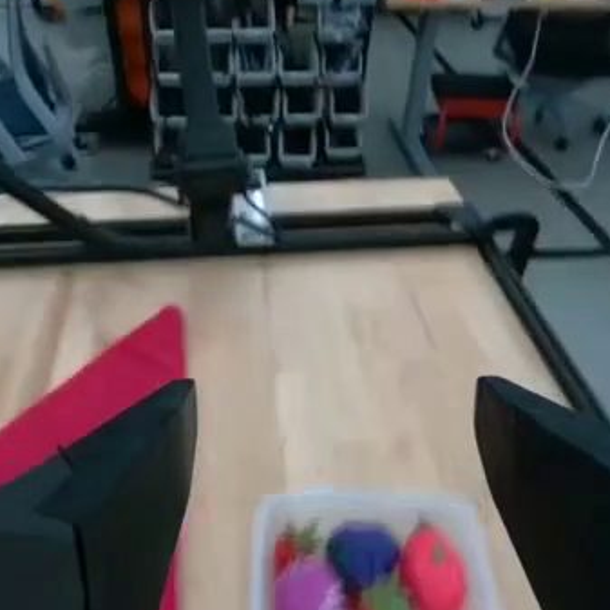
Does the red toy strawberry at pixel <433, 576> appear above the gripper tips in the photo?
No.
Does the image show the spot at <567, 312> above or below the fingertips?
Above.
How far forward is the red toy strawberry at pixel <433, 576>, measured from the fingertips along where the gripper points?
About 0.228 meters.
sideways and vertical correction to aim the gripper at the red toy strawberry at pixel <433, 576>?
Right 0.101 meters / down 0.278 meters.
